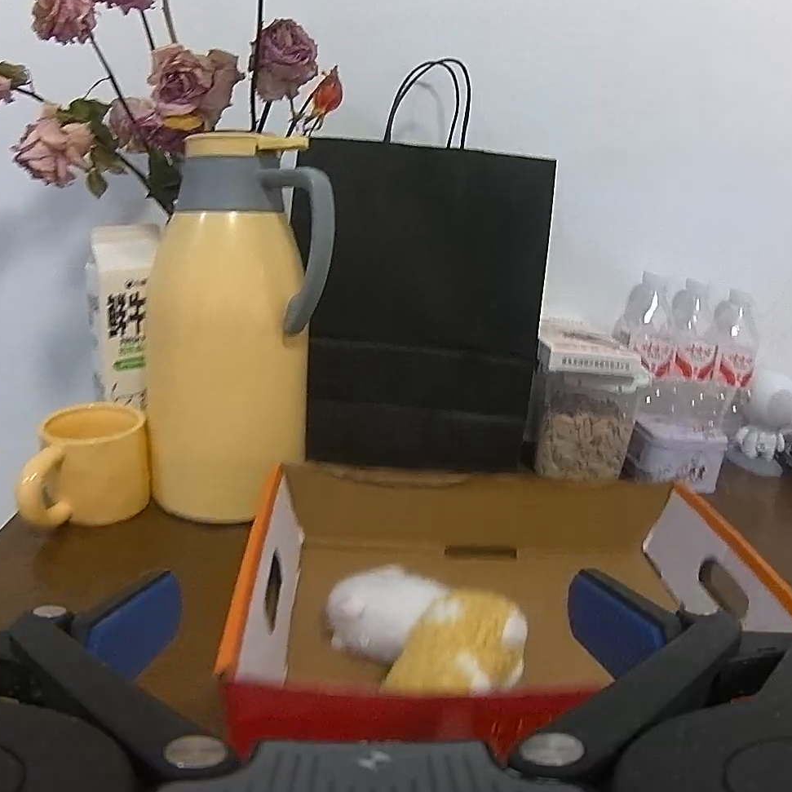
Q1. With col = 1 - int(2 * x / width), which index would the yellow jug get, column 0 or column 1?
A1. Column 1

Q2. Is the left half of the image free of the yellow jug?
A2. No

